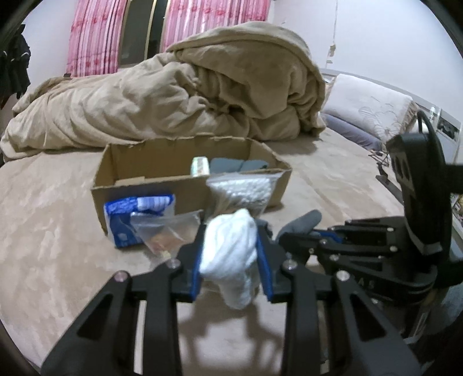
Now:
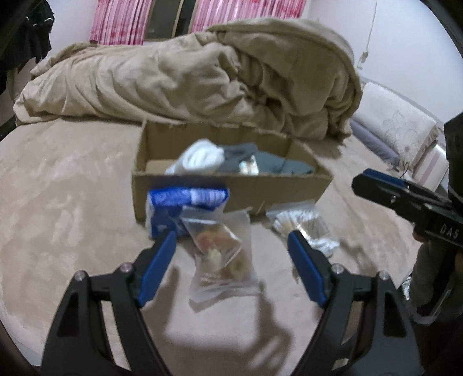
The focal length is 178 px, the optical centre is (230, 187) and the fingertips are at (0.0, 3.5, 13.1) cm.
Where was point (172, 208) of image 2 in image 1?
[123, 215]
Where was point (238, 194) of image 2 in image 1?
[189, 198]
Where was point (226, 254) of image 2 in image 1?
[174, 254]
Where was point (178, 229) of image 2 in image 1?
[136, 236]
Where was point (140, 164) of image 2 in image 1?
[101, 181]
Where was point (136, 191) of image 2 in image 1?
[96, 205]
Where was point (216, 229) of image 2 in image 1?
[161, 230]
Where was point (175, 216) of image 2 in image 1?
[129, 223]
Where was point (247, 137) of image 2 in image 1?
[205, 145]
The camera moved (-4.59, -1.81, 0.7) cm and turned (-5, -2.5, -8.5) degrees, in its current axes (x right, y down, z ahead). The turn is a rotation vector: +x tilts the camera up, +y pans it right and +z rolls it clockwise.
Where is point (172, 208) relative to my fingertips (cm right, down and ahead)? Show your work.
Match in image 1: (123, 215)
Lens distortion: too large to triangulate
Estimated depth ≈ 13.6 cm
Right of the camera ≈ -4.6 cm
Down from the camera ≈ 1.7 cm
From the fingertips = (right, down, depth) − fingertips = (-4.6, 1.7, 13.6) − (0.0, 3.5, 13.1) = (-4.6, -1.8, 0.5) cm
Would closing now pinch that exact spot? maybe
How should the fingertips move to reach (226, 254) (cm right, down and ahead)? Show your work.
Match in image 1: (174, 254)
Lens distortion: too large to triangulate
Estimated depth ≈ 13.7 cm
Right of the camera ≈ -0.3 cm
Down from the camera ≈ 5.4 cm
From the fingertips = (right, down, depth) − fingertips = (-0.3, 5.4, 13.7) − (0.0, 3.5, 13.1) = (-0.3, 1.9, 0.6) cm
Would closing now pinch that exact spot? no
